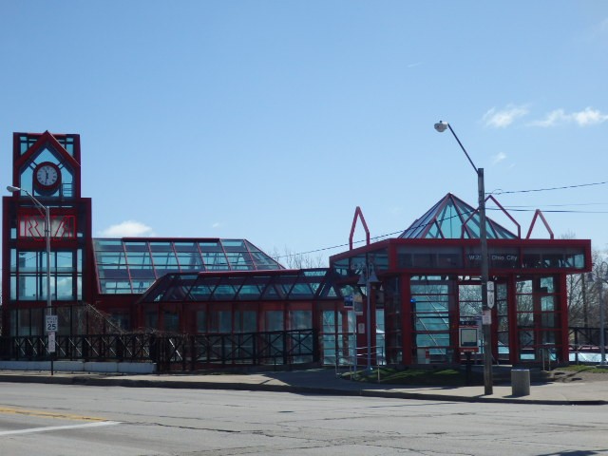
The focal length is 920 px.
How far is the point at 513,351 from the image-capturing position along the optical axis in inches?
1310

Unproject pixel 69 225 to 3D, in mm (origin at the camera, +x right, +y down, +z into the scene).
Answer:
(-13512, -137, 53281)

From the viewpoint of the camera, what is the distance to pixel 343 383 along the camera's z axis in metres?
28.7

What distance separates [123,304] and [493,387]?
28.1 meters

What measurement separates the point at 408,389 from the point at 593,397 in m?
5.34

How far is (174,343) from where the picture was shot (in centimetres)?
3516

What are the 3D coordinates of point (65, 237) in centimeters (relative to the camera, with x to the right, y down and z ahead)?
(-1374, 57, 5309)

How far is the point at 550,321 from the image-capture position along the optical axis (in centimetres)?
3369

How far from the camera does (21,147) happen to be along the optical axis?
53906mm

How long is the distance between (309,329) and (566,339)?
989 centimetres

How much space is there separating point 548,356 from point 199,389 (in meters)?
12.7

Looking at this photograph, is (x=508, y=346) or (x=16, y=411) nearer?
(x=16, y=411)

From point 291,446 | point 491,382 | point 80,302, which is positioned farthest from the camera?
point 80,302

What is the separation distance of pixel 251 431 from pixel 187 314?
27241 mm

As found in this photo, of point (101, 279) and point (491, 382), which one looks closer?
point (491, 382)

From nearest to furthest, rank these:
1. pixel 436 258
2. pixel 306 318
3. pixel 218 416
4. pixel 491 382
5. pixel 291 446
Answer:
pixel 291 446 < pixel 218 416 < pixel 491 382 < pixel 436 258 < pixel 306 318

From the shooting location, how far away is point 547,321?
33.7 m

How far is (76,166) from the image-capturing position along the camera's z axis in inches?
2122

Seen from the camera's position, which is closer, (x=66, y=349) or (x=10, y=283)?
(x=66, y=349)

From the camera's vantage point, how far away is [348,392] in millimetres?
26078

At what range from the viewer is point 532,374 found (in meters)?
29.3

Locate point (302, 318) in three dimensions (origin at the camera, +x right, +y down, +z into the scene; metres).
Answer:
(-0.06, 3.93, 40.03)

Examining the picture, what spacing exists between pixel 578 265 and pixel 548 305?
1802 millimetres
